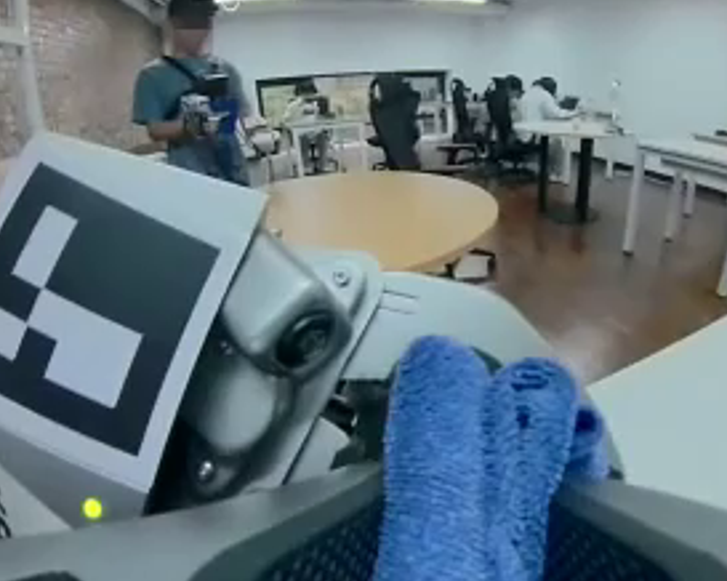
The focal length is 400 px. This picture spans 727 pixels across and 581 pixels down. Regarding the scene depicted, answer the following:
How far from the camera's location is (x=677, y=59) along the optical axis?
290.0 centimetres

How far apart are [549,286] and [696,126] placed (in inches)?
113.31

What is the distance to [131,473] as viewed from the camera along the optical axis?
84 millimetres

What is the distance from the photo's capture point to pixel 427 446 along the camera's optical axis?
83 mm

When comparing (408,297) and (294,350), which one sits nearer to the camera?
(294,350)

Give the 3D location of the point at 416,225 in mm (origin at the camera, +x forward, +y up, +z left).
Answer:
(985, 162, -129)

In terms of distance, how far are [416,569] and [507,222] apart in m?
3.255

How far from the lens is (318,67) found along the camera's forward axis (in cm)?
535.9

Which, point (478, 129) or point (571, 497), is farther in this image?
point (478, 129)

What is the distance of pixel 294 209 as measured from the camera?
1229 mm

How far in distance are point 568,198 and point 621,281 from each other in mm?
1649

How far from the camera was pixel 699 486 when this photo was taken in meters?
0.259

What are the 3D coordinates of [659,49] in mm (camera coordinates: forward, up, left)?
(3066, 2611, -3016)

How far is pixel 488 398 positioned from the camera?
91 millimetres

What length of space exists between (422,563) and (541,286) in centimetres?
229.6

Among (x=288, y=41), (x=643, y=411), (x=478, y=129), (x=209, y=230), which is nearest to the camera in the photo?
(x=209, y=230)

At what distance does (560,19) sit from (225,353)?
19.736 feet

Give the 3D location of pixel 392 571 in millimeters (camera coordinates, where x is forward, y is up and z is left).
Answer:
(70, -55, -3)

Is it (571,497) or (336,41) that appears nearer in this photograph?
(571,497)

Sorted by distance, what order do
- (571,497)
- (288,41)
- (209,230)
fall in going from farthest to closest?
1. (288,41)
2. (209,230)
3. (571,497)

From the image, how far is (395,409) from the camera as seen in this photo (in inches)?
3.76

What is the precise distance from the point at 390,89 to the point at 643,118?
3.324 metres

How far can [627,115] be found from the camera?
3694 mm
